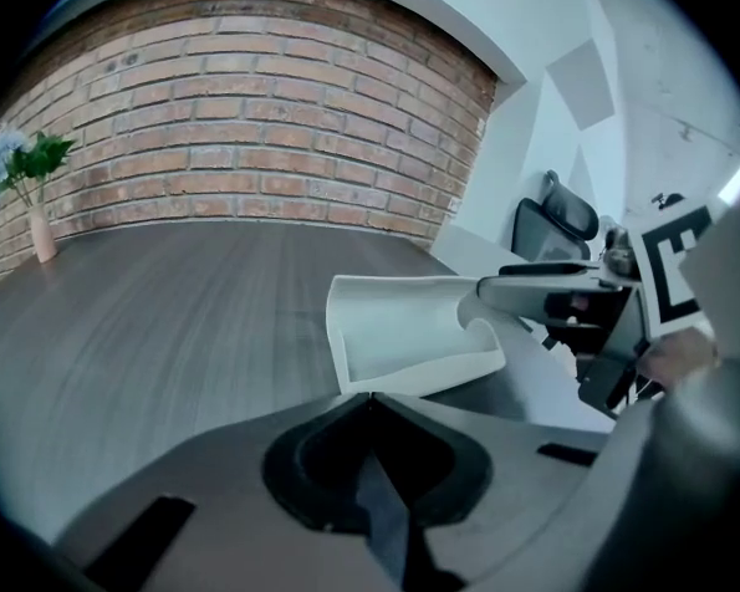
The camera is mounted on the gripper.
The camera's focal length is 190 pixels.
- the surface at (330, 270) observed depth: 27.0 centimetres
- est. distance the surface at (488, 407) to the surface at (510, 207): 59.7 centimetres
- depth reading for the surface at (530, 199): 44.1 centimetres
